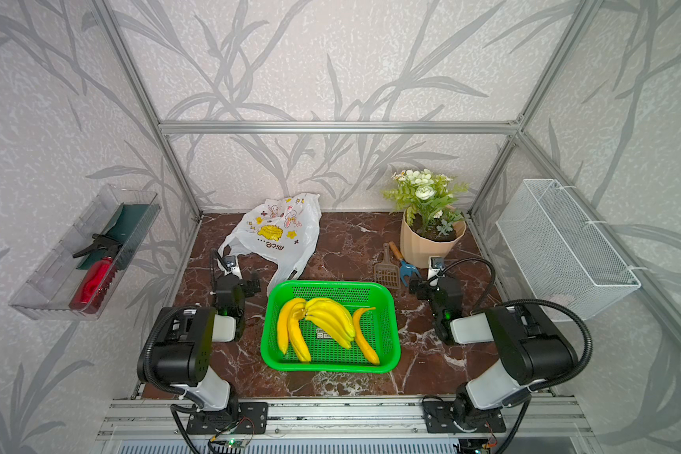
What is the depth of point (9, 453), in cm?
52.4
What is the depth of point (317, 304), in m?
0.87
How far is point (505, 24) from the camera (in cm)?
76.2
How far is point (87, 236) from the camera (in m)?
0.69
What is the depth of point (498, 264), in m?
1.11
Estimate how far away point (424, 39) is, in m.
0.79
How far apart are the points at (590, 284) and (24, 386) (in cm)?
113.8
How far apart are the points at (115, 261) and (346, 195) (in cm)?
83.4
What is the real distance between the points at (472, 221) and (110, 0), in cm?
138.1
